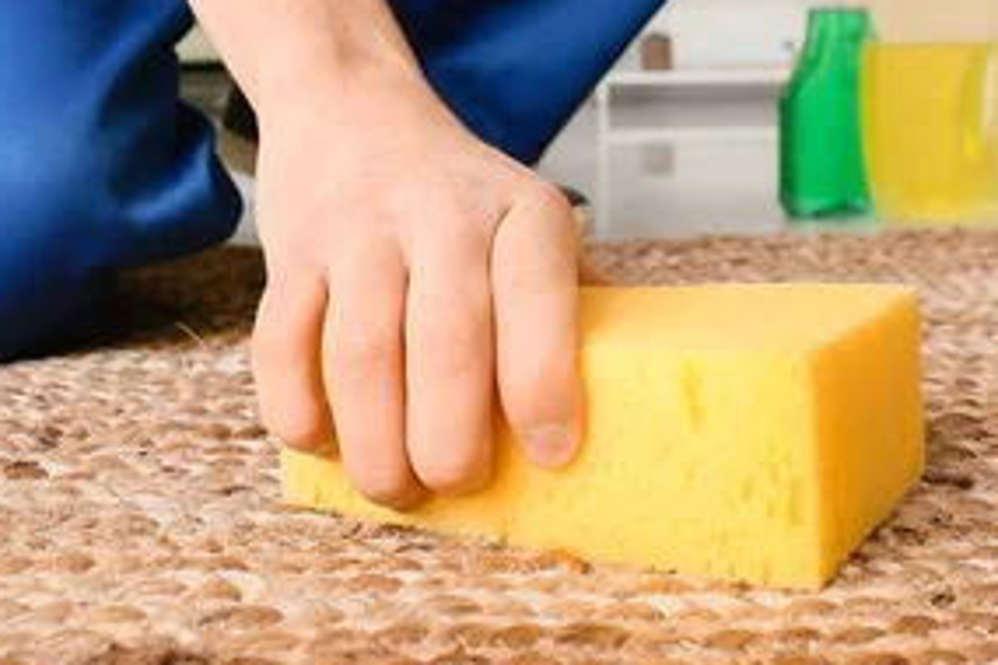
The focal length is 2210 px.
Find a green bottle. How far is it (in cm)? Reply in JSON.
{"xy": [828, 68], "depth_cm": 171.2}
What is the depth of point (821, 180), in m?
1.71
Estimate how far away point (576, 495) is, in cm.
72.5
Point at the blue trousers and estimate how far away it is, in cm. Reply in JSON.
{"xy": [82, 1], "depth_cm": 110.4}
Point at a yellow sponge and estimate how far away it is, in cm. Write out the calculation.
Location: (709, 439)
Edges: (295, 502), (919, 383)
Size in the image = √((919 - 295)² + (502 - 383)²) = 635 px
True size ≈ 20.3 cm
Depth = focal length × true size / size in the image = 2210 × 20.3 / 635 = 70.7 cm
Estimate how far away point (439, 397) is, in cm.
70.3
